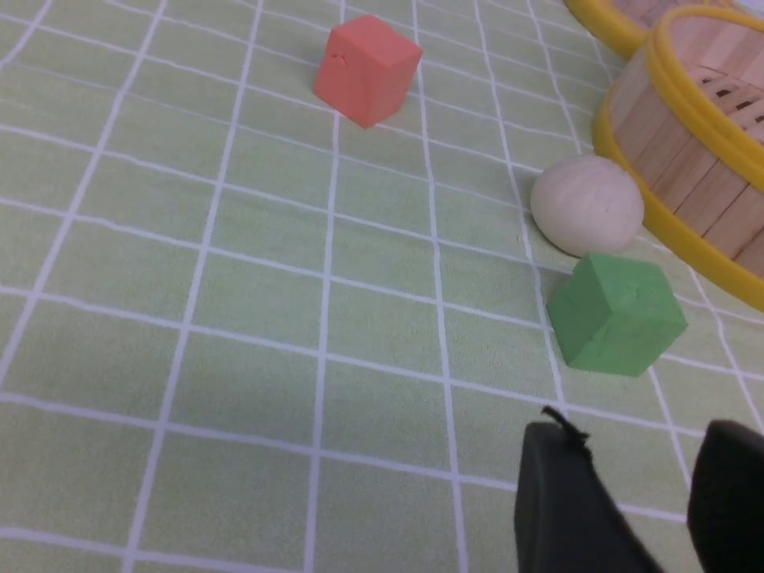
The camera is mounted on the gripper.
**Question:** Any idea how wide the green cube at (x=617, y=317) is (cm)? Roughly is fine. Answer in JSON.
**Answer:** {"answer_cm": 5}

